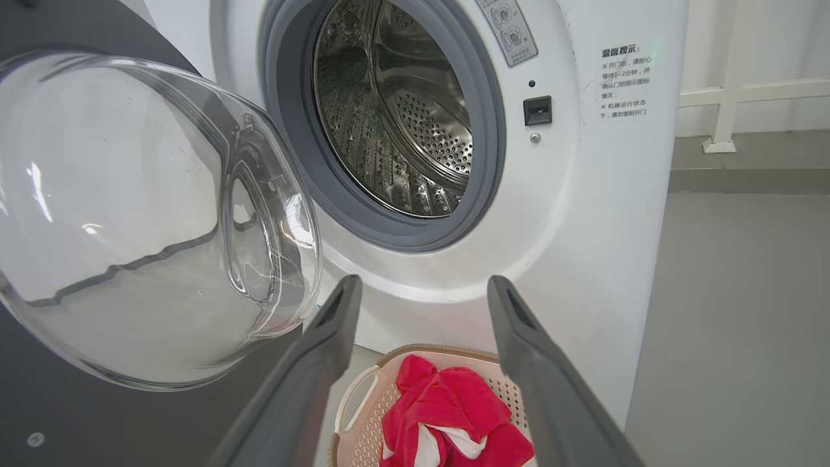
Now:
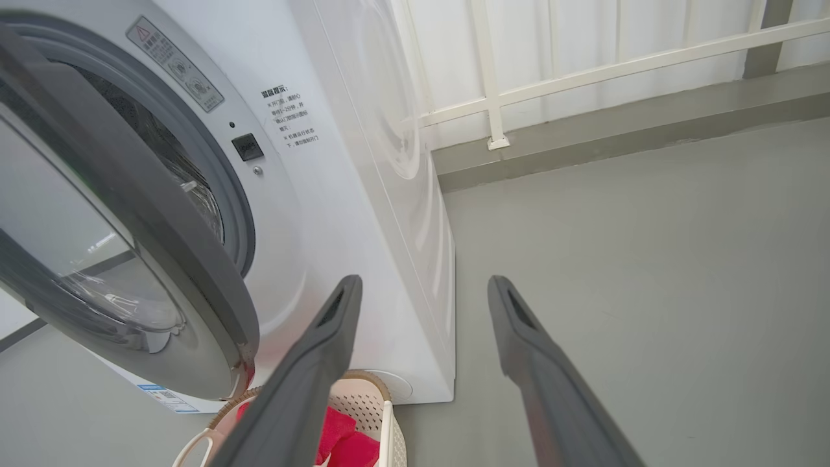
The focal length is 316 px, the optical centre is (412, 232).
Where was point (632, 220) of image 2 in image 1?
out of view
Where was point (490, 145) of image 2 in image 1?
[708, 147]
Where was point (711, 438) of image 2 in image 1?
out of view
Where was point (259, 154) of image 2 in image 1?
[547, 120]
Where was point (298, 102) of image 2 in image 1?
[644, 67]
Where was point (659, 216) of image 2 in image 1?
out of view
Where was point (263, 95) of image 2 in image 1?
[603, 53]
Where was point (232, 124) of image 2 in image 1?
[532, 83]
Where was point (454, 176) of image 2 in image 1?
hidden
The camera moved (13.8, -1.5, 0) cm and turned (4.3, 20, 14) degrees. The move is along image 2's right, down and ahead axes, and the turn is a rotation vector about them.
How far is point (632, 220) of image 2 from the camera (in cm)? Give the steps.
Match in image 1: out of view, so can't triangulate
Depth ≈ 73.0 cm
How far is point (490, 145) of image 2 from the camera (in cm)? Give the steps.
Match in image 1: (708, 147)
Lens distortion: too large to triangulate
Depth ≈ 108.8 cm
